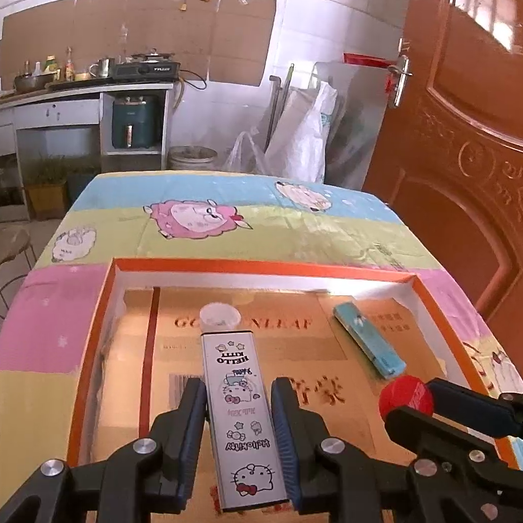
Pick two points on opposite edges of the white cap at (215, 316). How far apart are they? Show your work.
Physical span ≈ 3.1 cm
Edges: (199, 318), (240, 315)
Span in the image = √((240 − 199)² + (318 − 315)²) = 41 px
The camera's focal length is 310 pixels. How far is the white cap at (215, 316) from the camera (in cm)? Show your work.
Distance from the camera = focal length × physical span / span in the image = 310 × 3.1 / 41 = 23.4 cm
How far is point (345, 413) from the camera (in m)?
0.20
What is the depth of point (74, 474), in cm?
6.8
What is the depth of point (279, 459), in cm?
10.5
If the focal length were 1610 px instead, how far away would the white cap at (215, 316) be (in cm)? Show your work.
Distance from the camera = focal length × physical span / span in the image = 1610 × 3.1 / 41 = 121.7 cm
